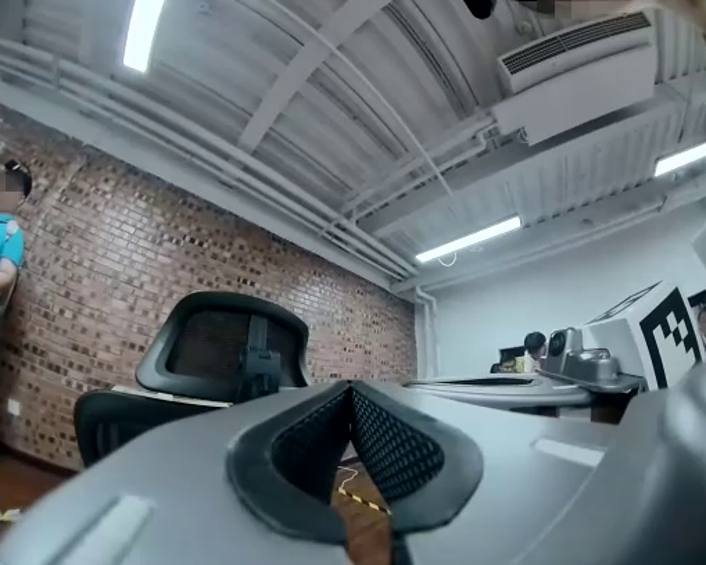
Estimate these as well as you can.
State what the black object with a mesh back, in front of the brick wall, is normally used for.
It is used for sitting on.
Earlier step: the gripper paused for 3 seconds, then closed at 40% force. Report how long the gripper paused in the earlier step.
3 seconds
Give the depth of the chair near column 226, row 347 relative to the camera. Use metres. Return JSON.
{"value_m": 0.32}
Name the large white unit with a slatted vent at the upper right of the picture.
An air conditioner
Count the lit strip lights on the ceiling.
Three
